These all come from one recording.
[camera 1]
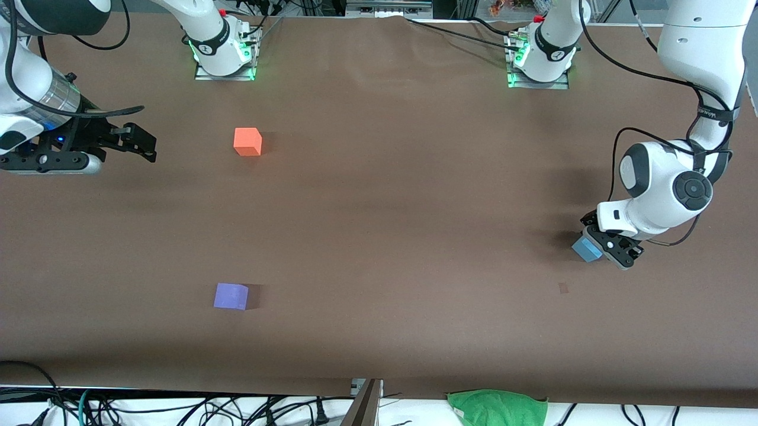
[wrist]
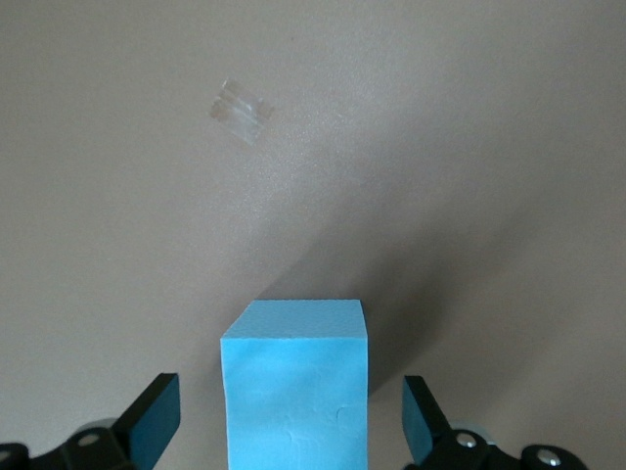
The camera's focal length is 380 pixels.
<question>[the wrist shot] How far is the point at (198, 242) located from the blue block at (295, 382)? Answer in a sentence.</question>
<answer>I get 10 cm.</answer>
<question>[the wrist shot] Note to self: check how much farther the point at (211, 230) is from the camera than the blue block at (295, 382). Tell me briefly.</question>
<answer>Something like 6 cm.</answer>
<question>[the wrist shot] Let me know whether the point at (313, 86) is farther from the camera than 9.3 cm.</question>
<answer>yes</answer>
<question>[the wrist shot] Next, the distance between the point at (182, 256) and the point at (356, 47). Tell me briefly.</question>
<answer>Around 14 cm, point to point.</answer>
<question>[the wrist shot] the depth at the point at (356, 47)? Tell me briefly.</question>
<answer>Maybe 19 cm.</answer>
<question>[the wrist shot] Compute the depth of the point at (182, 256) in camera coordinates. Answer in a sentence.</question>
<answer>I'd say 21 cm.</answer>
